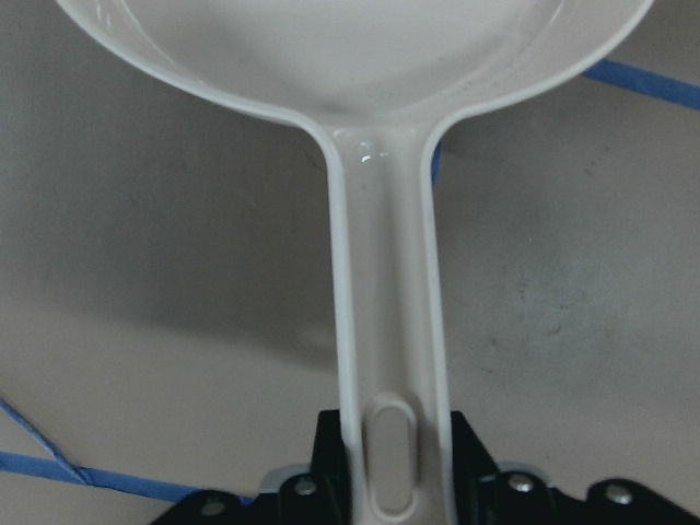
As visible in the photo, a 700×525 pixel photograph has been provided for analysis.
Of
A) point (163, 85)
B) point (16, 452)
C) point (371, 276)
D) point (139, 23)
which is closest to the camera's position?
point (371, 276)

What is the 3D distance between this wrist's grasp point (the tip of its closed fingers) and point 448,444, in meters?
0.029

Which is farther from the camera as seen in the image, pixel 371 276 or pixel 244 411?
pixel 244 411

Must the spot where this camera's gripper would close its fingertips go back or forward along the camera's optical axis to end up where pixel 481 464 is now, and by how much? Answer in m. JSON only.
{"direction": "back", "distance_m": 0.040}

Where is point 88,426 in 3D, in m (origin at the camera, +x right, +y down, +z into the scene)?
(-0.123, 0.075, 0.234)

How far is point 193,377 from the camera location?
23.4 cm

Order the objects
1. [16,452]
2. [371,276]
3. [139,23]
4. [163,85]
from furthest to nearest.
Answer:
[16,452] > [163,85] > [139,23] > [371,276]

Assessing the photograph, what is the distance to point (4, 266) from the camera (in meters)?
0.220

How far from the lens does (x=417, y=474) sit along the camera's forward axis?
0.404ft

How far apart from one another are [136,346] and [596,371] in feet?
0.714

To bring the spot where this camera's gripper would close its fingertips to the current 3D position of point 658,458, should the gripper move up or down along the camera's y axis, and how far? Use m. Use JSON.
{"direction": "down", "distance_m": 0.041}

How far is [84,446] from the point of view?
0.236m

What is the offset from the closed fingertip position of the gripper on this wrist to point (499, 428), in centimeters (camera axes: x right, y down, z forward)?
(5.9, 2.3, 8.8)

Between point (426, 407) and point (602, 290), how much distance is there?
0.452ft

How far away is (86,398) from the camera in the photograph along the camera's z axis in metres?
0.232

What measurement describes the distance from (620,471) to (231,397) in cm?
19.8

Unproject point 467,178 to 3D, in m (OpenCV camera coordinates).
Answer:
(0.051, -0.038, 0.227)

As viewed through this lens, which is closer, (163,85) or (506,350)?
(163,85)

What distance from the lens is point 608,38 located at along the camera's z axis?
0.567ft

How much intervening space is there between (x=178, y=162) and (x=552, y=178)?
16.6 cm

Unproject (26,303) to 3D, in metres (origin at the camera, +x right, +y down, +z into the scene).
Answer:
(-0.144, 0.017, 0.223)

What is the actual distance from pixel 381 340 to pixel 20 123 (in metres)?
0.178

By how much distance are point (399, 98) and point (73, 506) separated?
24.2 cm

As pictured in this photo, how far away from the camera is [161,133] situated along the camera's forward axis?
21.6 cm

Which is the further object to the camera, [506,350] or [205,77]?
[506,350]

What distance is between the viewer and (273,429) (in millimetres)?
240

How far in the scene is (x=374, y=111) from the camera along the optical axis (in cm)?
21.5
